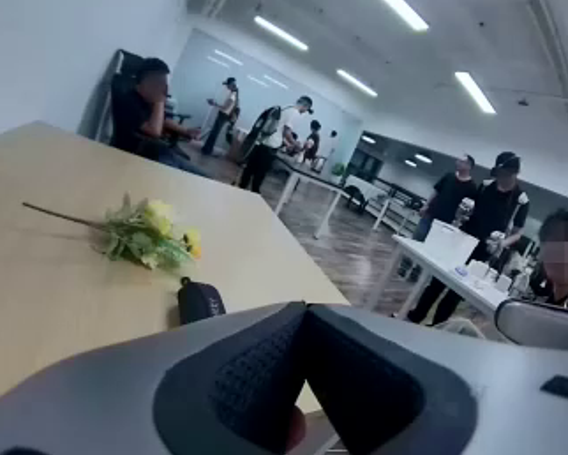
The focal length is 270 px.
Where in the image can you see any case? Don't guess: give can't see it if it isn't shown.
Answer:
(x=200, y=300)
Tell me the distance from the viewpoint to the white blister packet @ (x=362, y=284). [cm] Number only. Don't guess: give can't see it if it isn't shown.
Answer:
can't see it
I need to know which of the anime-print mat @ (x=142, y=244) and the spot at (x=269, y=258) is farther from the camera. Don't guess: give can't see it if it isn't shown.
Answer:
can't see it
depth of the spot at (x=66, y=268)
[cm] Number only.
Answer:
37.9
